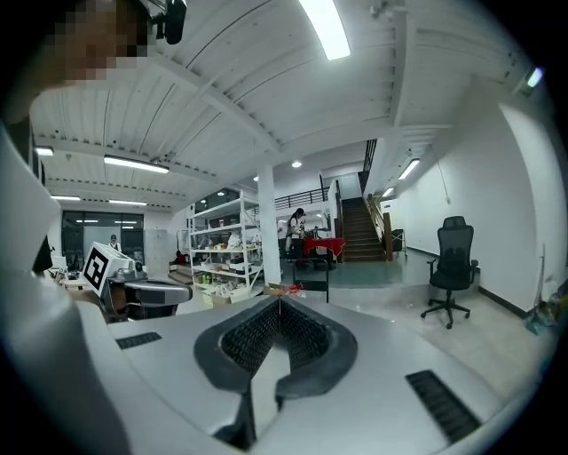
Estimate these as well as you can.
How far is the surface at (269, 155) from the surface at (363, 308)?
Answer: 10.1 ft
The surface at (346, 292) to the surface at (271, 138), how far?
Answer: 9.1 ft
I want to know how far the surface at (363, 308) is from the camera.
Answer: 5.4 ft
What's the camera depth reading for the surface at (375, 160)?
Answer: 9.5 ft
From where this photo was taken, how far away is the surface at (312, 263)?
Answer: 12.6 ft
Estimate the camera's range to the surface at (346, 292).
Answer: 6.2 ft
